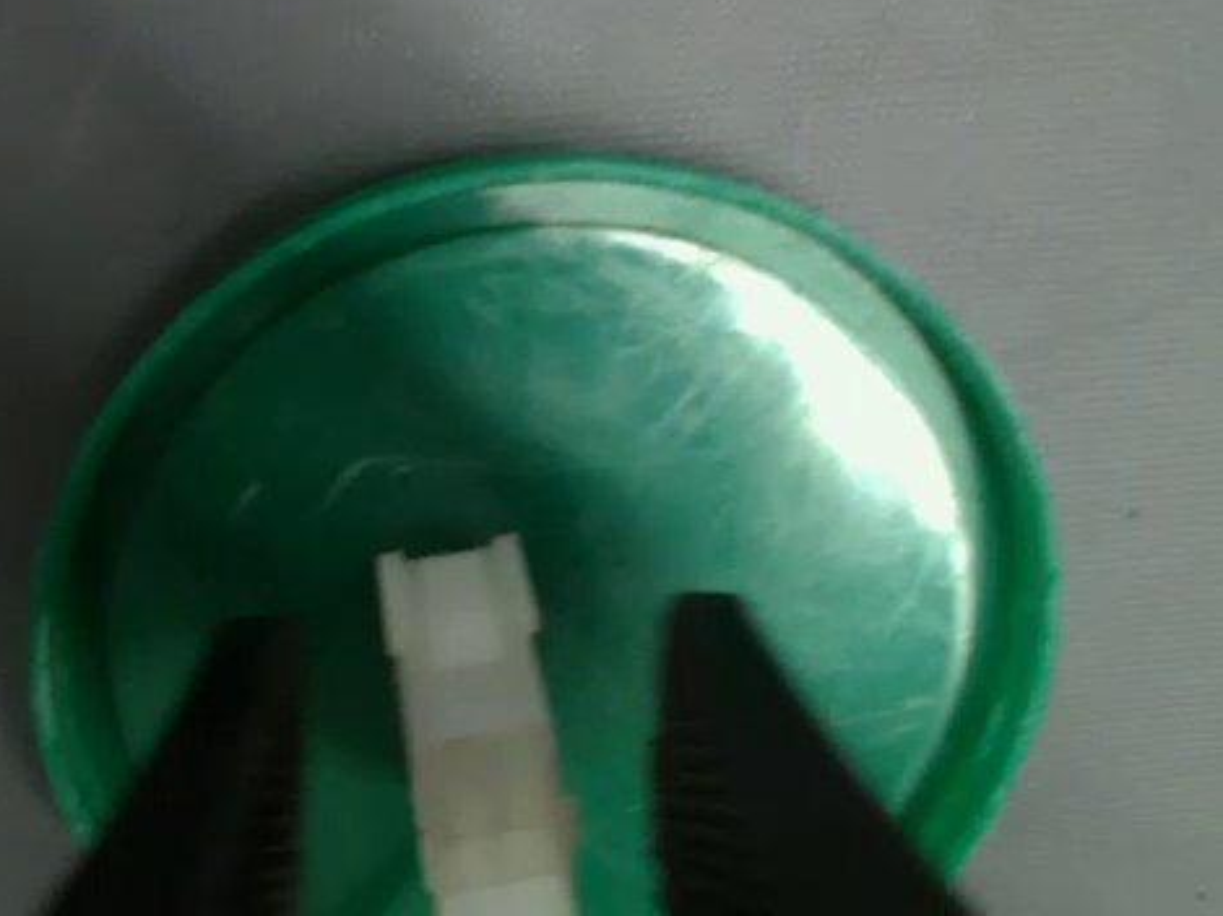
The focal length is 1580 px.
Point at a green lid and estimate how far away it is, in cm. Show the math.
Pixel: (644, 368)
Endpoints: (49, 540), (1048, 529)
Span in pixels = sqrt((1048 - 49)^2 + (540 - 529)^2) = 999 px
Physical span ≈ 9.0 cm
Depth = focal length * physical span / span in pixels = 1580 * 9.0 / 999 = 14.2 cm
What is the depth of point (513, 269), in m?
0.137
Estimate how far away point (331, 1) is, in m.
0.132
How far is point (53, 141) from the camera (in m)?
0.134
